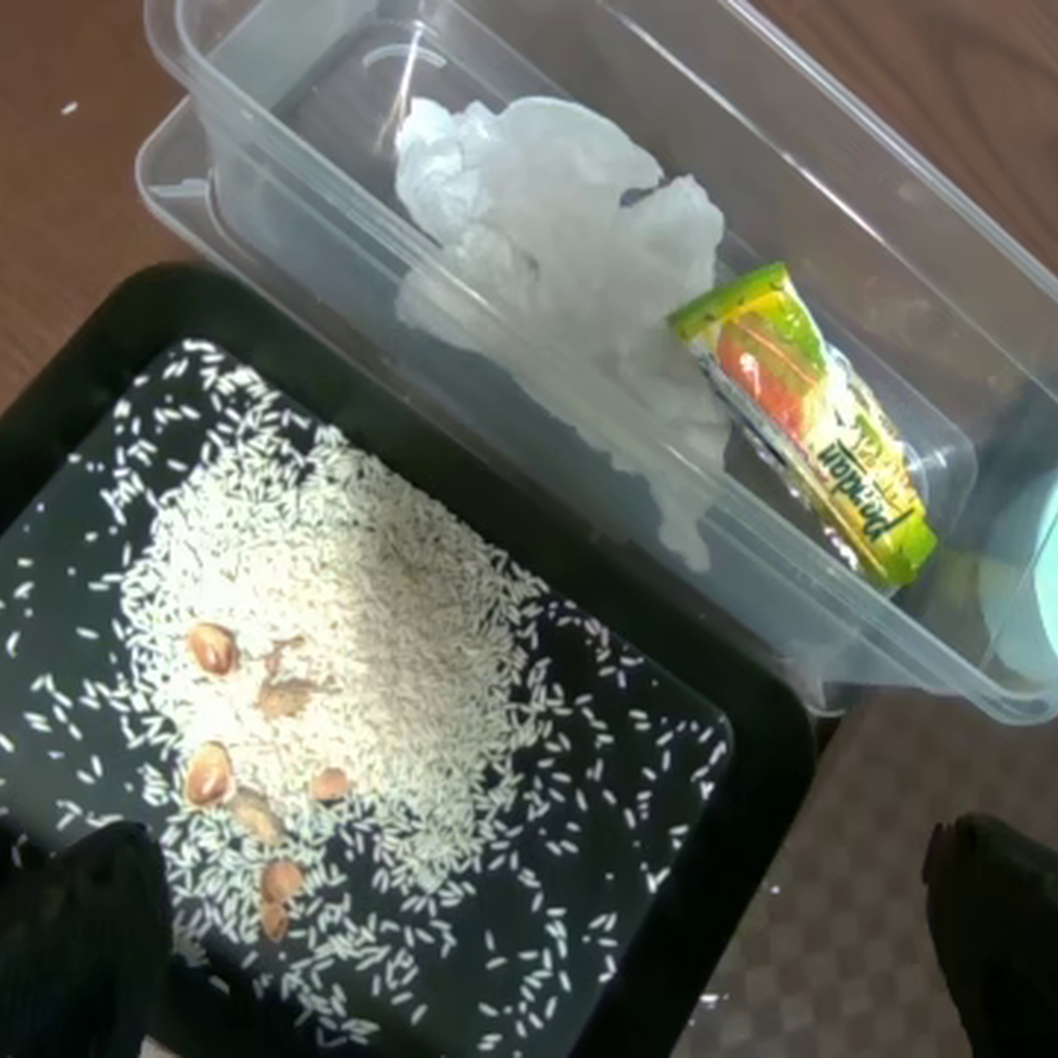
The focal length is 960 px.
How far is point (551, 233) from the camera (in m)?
0.337
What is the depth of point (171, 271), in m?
0.298
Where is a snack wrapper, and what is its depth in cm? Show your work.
Location: (800, 398)
Opposite edges: (723, 290), (916, 570)
Size in the image = √((916 - 723)² + (570 - 290)²) = 340 px
Physical size ≈ 13.3 cm
Distance from the camera = focal length · physical size / size in the image = 960 · 13.3 / 340 = 37.6 cm
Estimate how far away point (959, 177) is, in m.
0.440
